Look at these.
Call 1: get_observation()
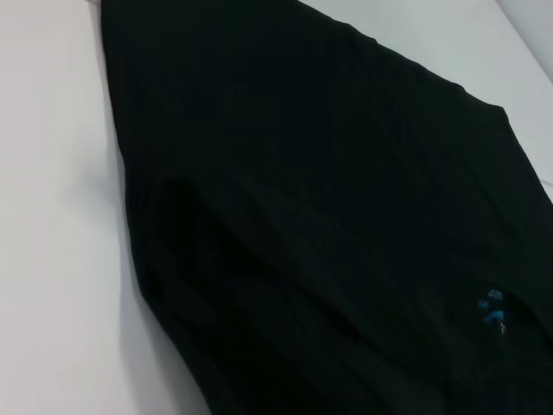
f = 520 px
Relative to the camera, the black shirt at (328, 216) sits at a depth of 319 millimetres.
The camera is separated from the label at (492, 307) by 376 millimetres.
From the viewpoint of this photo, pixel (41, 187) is 215 millimetres away.
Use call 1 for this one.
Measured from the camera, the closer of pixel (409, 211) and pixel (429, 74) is pixel (409, 211).
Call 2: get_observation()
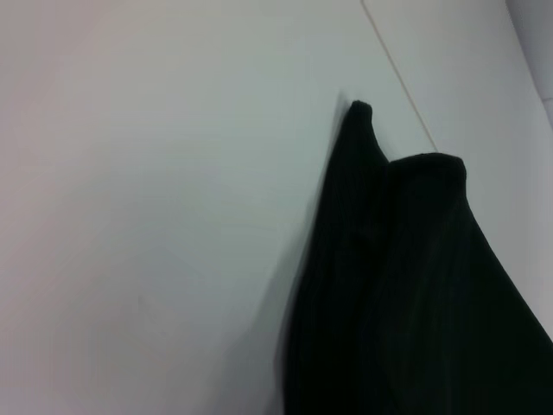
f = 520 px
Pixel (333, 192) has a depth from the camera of 247 millimetres.
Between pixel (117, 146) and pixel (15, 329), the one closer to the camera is pixel (15, 329).
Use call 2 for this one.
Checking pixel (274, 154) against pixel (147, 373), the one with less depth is pixel (147, 373).
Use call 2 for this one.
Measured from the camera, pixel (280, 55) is 237 millimetres away.
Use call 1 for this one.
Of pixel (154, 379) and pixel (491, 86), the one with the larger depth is pixel (491, 86).
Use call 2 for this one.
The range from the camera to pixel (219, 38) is 201 millimetres.
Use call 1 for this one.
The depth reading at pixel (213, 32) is 354 millimetres.
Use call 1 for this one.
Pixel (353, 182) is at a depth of 358 millimetres.
